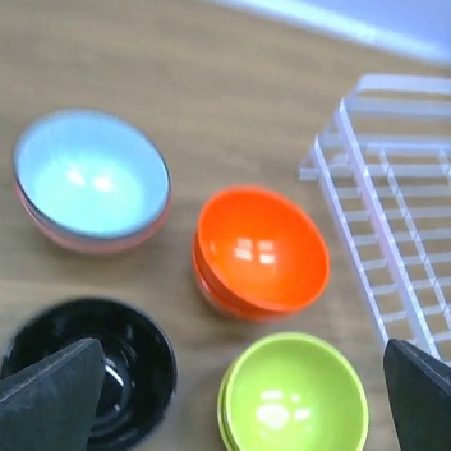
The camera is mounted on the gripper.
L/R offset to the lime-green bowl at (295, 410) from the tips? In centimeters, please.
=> right 3.3 cm
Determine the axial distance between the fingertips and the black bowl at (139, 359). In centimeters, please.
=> 11.8 cm
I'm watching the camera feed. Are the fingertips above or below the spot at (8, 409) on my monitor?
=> above
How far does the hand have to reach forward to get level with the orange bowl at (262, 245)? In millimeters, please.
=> 227 mm
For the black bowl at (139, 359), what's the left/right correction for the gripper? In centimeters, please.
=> left 8.6 cm
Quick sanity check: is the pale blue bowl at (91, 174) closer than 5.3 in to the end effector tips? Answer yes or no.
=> no
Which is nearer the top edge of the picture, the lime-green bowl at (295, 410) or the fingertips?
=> the fingertips
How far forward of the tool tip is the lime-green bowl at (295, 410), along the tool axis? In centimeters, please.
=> 10.8 cm
